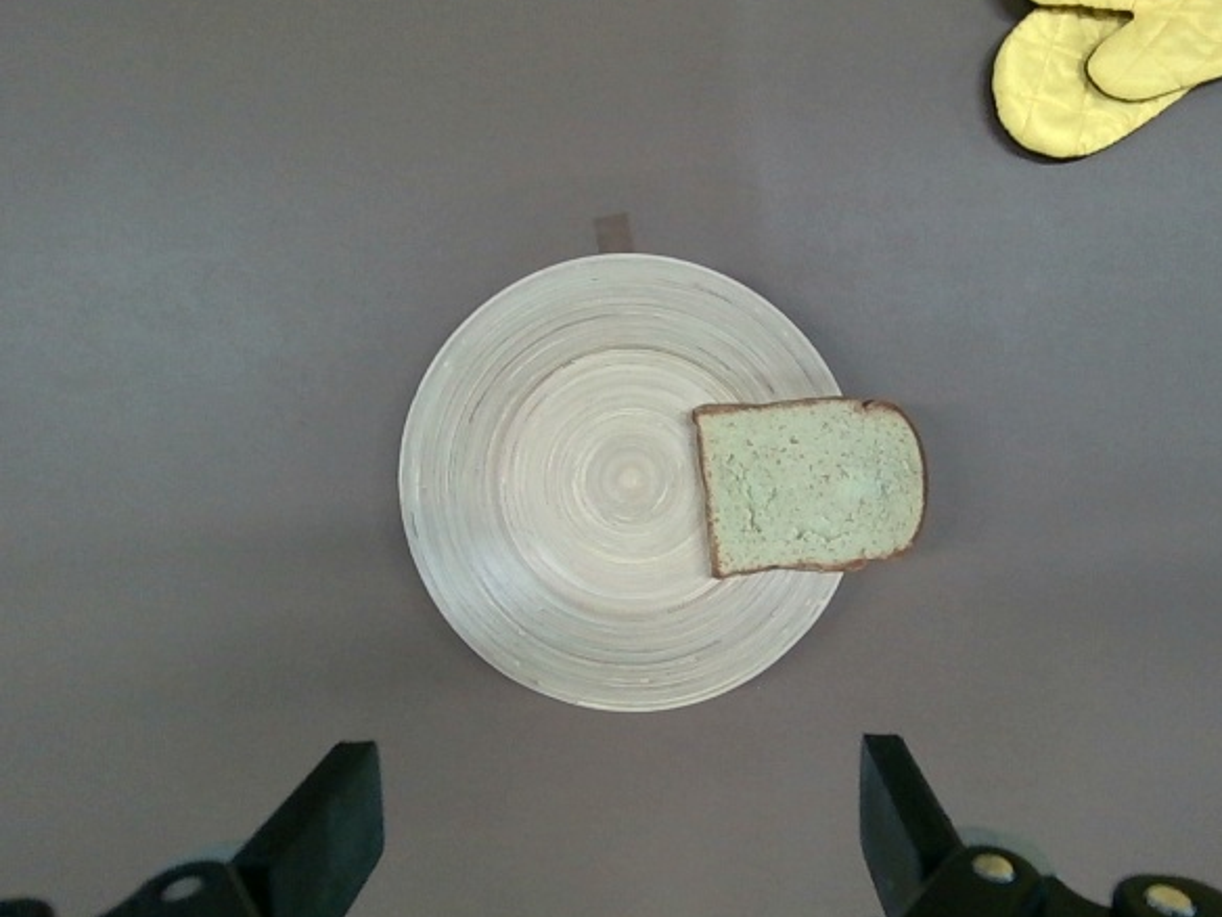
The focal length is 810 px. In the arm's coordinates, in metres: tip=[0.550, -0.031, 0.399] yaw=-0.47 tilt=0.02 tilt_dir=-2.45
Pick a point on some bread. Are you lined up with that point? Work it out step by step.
Bread: at (810, 484)
Where the gripper would land: (666, 475)
Error right in the picture: about 0.093 m
Error up in the picture: about -0.002 m
Picture right, in the arm's axes = (cos(yaw), sin(yaw)) = (cos(-0.47), sin(-0.47)) = (0.892, -0.453)
Picture up, in the arm's axes = (-sin(yaw), cos(yaw)) = (0.453, 0.892)
Move = error right * picture right + error up * picture up = 0.093 * (0.892, -0.453) + (-0.002) * (0.453, 0.892) = (0.082, -0.044) m
Goal = tip + move = (0.550, -0.031) + (0.082, -0.044) = (0.632, -0.075) m
Length of the move = sqrt(0.082^2 + (-0.044)^2) = 0.093 m
Lined up (within 0.02 m)? 0.093 >= 0.02, so no
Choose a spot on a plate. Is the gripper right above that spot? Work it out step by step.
Plate: at (547, 503)
Where the gripper would land: (666, 475)
Error right in the picture: about -0.082 m
Error up in the picture: about -0.018 m
Picture right, in the arm's axes = (cos(yaw), sin(yaw)) = (cos(-0.47), sin(-0.47)) = (0.892, -0.453)
Picture up, in the arm's axes = (-sin(yaw), cos(yaw)) = (0.453, 0.892)
Move = error right * picture right + error up * picture up = -0.082 * (0.892, -0.453) + (-0.018) * (0.453, 0.892) = (-0.081, 0.021) m
Goal = tip + move = (0.550, -0.031) + (-0.081, 0.021) = (0.469, -0.010) m
Length of the move = sqrt((-0.081)^2 + 0.021^2) = 0.084 m
Lined up (within 0.02 m)? 0.084 >= 0.02, so no
